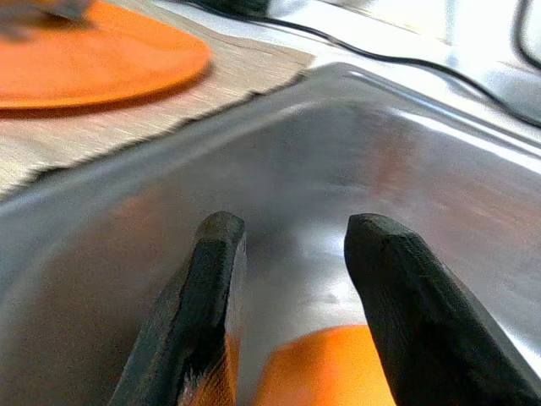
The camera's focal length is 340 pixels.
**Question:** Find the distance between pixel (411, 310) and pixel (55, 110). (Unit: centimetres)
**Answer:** roughly 20.1 centimetres

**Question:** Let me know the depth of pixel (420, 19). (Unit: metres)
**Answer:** roughly 0.364 metres

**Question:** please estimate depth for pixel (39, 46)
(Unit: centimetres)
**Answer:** roughly 23.8 centimetres

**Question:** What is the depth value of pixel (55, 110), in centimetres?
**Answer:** roughly 18.7 centimetres

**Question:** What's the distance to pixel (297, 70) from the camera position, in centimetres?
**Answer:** roughly 28.8 centimetres

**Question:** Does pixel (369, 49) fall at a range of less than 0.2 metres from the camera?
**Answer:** no

